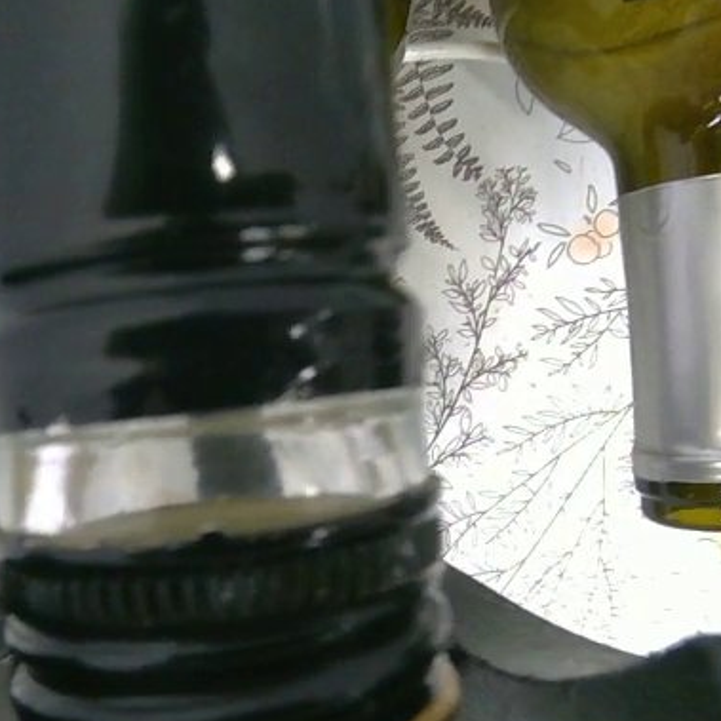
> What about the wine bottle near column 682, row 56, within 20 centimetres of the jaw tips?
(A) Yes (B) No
A
